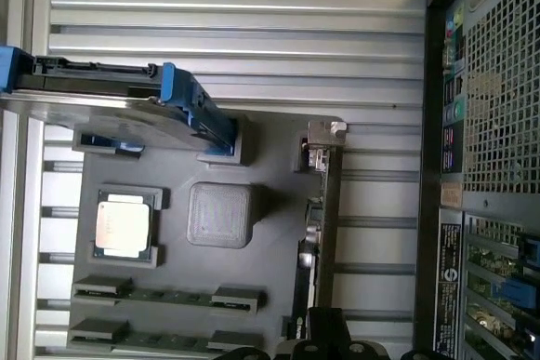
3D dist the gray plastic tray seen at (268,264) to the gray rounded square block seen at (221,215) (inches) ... 5.8
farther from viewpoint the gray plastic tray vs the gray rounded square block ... gray plastic tray
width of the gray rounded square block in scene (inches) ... 1.2
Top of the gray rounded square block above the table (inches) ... 5.7
